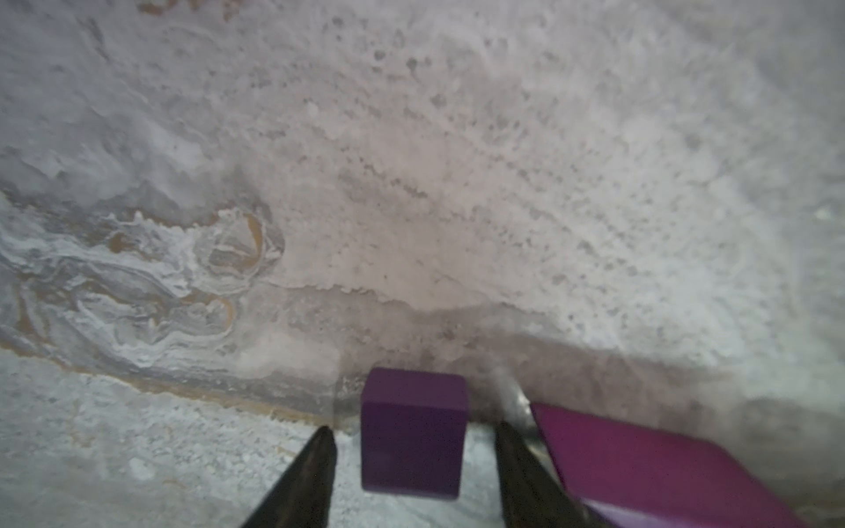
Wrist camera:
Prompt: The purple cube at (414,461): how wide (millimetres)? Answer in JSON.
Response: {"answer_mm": 28}

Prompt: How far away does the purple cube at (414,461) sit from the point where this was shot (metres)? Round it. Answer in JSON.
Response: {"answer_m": 0.08}

